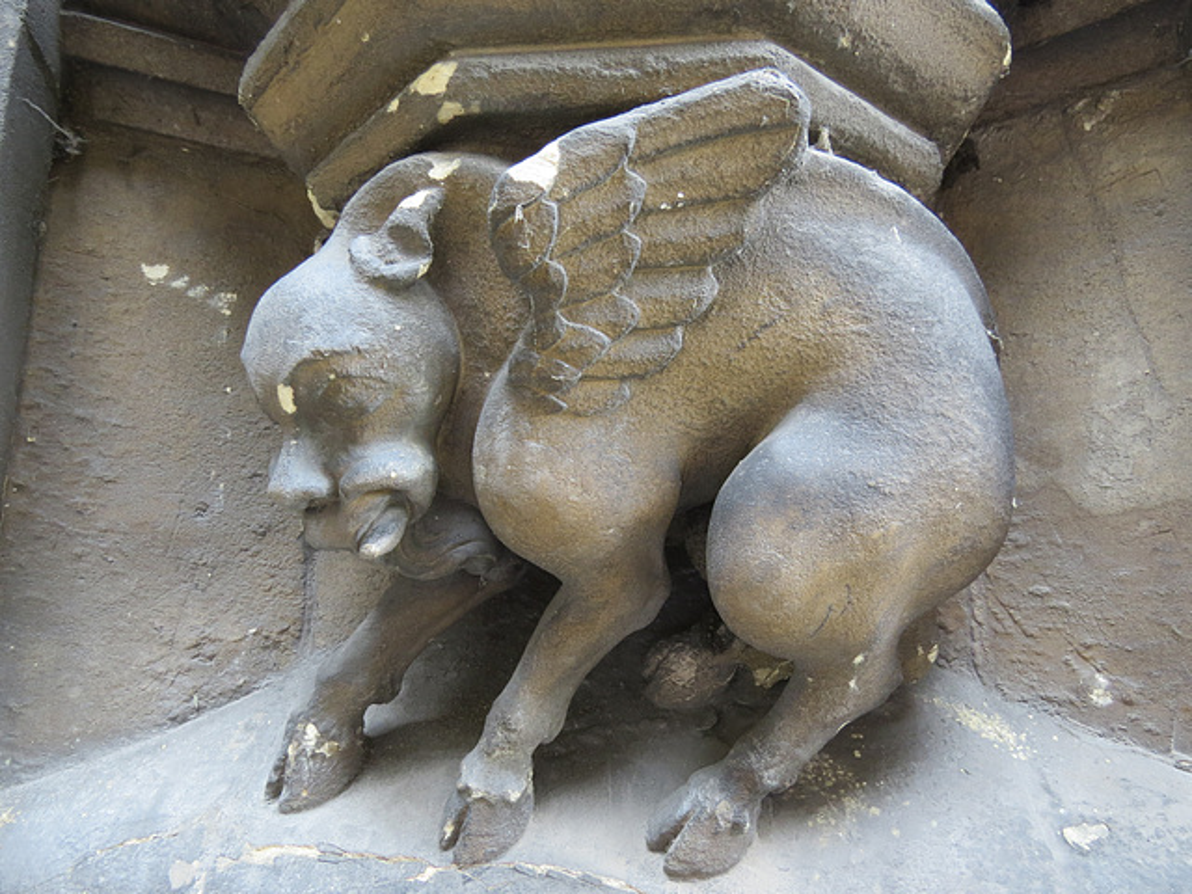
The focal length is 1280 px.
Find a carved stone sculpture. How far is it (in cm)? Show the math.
Pixel: (636, 423)
Opposite edges: (311, 524), (988, 328)
Span in the image = √((988 − 311)² + (524 − 328)²) = 705 px
True span ≈ 42.0 cm
Depth = focal length × true span ÷ span in the image = 1280 × 42.0 ÷ 705 = 76.3 cm
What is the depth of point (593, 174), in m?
0.72
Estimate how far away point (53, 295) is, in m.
1.08
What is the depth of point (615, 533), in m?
0.77
